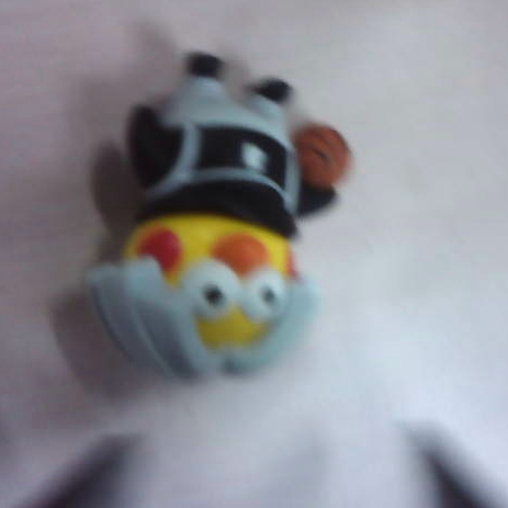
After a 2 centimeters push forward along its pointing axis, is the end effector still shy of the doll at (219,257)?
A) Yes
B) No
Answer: B
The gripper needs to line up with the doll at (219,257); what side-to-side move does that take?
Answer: Left 0.8 centimeters
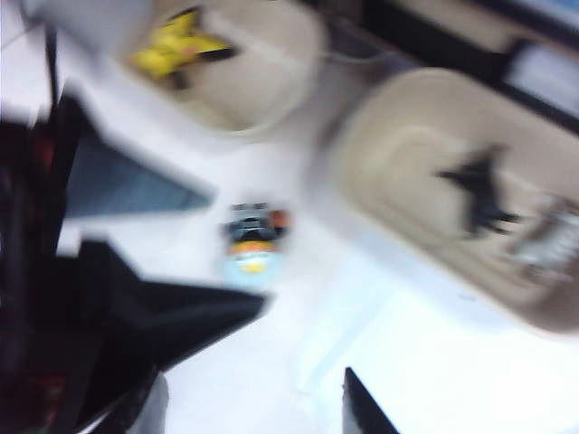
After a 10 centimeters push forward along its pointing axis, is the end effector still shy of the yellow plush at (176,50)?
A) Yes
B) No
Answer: A
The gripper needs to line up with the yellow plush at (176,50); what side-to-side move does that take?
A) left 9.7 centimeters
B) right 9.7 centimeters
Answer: A
